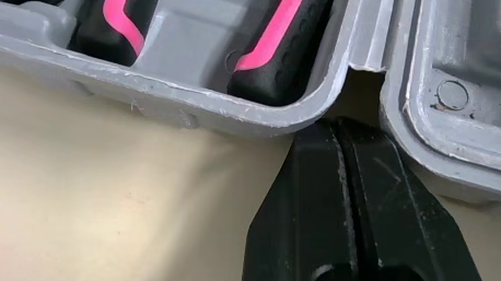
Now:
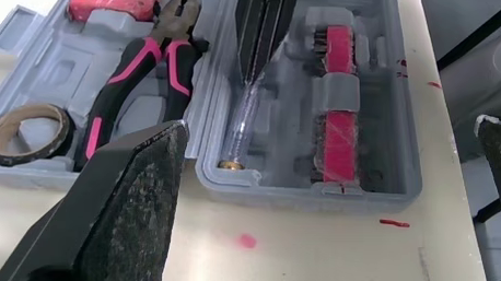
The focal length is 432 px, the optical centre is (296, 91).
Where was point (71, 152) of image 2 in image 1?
[73, 0]
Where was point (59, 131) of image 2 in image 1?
out of view
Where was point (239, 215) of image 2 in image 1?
hidden
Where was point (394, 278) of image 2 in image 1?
out of view
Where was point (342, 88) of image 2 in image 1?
out of view
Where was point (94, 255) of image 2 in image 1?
on the gripper
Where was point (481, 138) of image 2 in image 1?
on the gripper
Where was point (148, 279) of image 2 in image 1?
on the gripper
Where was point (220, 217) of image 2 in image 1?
hidden
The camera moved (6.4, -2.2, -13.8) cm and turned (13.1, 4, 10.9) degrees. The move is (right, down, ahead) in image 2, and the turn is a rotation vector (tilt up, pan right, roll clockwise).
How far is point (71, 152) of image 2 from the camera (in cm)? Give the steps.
In image 1: (73, 0)
Lens distortion: small
With the camera's turn undone = (73, 0) rotated by (-13.1, -4, -10.9) degrees = (32, 146)
Disparity in x = 32 - 71 = -39 px
Pixels from centre = 32 - 296 = -264 px
Depth = (focal length · move right - pixels from centre · move ahead) / disparity = (432 · 6.4 - (-264) · (-13.8)) / (-39) = (2764.8 - 3643.2) / (-39) = -878.4 / (-39) = 22.5 cm
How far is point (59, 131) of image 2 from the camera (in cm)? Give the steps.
In image 1: out of view, so can't triangulate
Estimated depth ≈ 23.0 cm
